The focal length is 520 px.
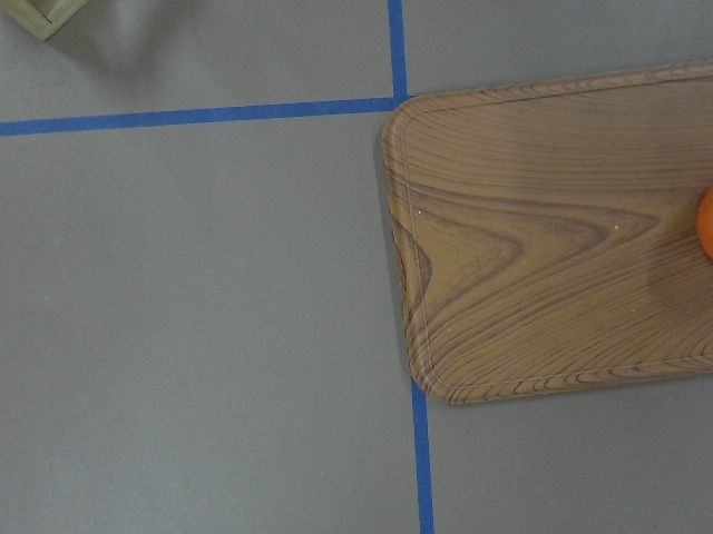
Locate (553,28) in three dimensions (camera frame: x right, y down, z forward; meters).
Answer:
(0.141, -0.174, 0.371)

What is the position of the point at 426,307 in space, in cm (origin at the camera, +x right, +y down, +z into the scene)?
(4.8, 2.6, 35.9)

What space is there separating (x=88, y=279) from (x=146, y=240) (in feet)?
0.166

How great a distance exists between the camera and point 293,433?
0.371m

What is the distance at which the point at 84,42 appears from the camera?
0.375 meters

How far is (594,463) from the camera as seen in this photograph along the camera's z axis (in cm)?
36.9

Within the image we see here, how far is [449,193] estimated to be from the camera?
36.0 cm

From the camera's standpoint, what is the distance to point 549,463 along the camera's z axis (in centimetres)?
36.9

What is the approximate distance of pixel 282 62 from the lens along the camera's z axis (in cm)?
37.4

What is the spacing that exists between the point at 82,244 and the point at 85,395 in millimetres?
110

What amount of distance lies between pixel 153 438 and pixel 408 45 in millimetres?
338

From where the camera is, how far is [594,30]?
1.216ft

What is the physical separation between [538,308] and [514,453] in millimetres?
106

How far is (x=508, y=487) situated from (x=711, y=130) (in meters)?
0.289

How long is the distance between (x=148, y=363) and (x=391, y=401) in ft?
0.580

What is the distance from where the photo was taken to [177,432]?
1.223ft

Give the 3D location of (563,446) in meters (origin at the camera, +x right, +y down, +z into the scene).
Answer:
(0.147, 0.126, 0.369)

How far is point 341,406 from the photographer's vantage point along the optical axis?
37.1 centimetres
